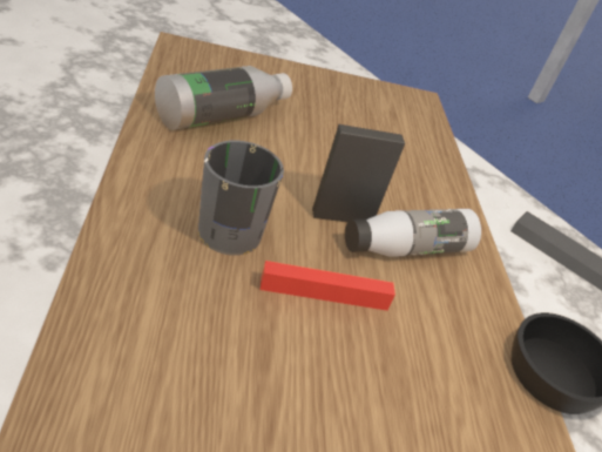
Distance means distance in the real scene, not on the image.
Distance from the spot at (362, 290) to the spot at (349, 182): 11.3 cm
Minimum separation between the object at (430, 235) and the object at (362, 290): 3.6 cm
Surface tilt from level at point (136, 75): 2°
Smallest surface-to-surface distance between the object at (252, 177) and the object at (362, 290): 2.8 cm
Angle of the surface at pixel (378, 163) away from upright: 0°
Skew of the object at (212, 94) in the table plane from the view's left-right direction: 37°
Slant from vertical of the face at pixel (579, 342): 13°
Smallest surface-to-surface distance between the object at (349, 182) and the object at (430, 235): 1.3 cm
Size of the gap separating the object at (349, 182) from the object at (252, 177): 5.5 cm
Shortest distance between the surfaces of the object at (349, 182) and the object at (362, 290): 9.1 cm
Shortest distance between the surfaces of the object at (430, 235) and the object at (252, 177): 7.4 cm
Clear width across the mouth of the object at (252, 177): 6.0 cm
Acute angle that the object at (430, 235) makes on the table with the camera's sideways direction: 18°
